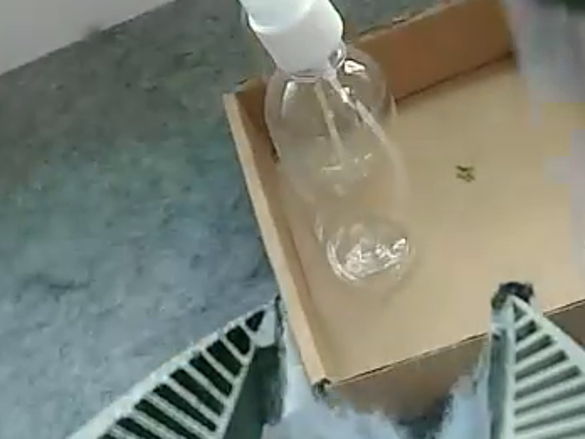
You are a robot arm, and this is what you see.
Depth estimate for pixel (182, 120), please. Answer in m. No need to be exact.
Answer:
0.39
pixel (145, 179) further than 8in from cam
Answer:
Yes.
